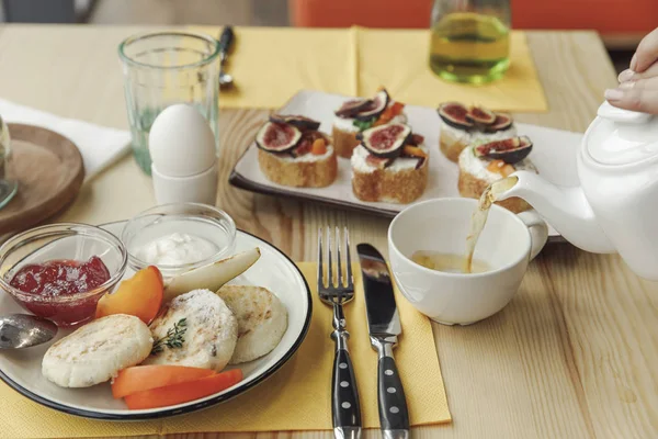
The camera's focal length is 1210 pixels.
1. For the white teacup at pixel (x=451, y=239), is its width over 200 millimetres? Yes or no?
No.
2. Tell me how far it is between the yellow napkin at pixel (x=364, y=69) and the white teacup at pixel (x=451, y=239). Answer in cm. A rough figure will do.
33
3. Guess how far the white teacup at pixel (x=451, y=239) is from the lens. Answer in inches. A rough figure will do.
32
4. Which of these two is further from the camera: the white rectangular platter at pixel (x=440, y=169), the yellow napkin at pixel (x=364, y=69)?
yellow napkin
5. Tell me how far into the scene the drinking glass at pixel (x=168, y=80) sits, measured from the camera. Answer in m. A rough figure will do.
0.91
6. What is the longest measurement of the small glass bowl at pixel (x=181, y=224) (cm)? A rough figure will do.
8
